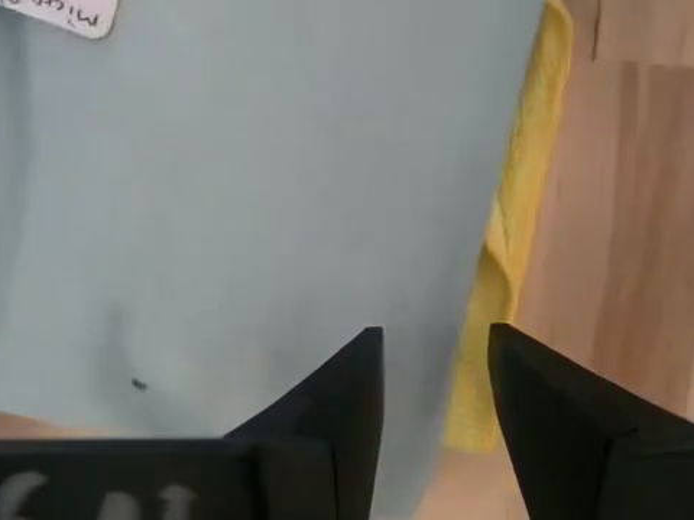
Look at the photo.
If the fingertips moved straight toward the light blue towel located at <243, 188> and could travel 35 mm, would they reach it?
no
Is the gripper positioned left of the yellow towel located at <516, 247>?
yes
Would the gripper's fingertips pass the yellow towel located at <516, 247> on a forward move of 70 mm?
yes
